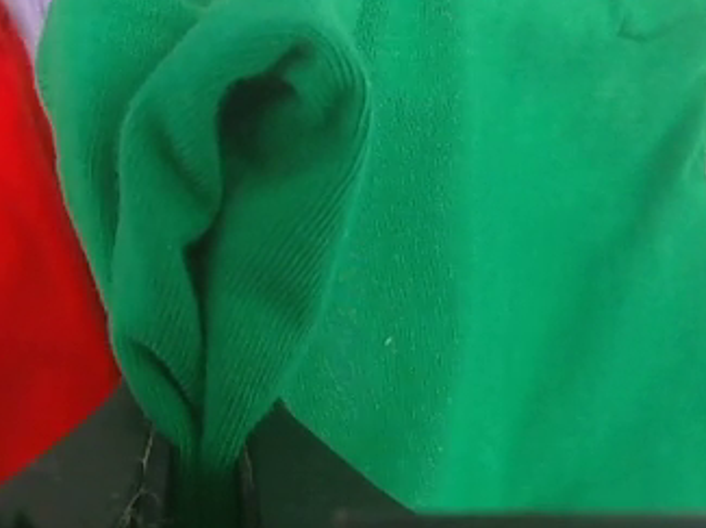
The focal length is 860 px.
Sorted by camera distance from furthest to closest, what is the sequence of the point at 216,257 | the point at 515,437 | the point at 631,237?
the point at 631,237
the point at 515,437
the point at 216,257

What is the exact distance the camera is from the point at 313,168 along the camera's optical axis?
0.116m

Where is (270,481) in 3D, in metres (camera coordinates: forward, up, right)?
(0.084, -0.021, -0.008)

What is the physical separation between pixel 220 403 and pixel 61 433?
0.505ft

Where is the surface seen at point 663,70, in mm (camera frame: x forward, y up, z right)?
(228, 49, 77)

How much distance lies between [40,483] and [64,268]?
16.5 centimetres

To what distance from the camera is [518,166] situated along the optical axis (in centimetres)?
20.4

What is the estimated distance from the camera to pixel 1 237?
0.765ft

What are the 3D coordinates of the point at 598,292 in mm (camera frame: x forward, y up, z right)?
(216, -7, 58)

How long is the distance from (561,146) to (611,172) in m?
0.016

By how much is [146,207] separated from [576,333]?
0.442 feet

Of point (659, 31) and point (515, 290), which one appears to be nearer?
point (515, 290)

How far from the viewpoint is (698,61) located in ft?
0.762

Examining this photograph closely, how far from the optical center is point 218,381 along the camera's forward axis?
0.102 m

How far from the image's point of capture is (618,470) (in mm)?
211

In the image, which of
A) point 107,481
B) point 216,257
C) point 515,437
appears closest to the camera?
point 107,481

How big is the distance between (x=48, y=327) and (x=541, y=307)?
13.3cm

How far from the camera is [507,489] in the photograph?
0.650 feet

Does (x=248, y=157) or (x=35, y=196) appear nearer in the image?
(x=248, y=157)

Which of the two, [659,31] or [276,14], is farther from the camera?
[659,31]

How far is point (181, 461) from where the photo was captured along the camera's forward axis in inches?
3.91

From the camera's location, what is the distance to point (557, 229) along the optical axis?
0.696 feet

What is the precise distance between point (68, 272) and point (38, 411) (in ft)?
0.135
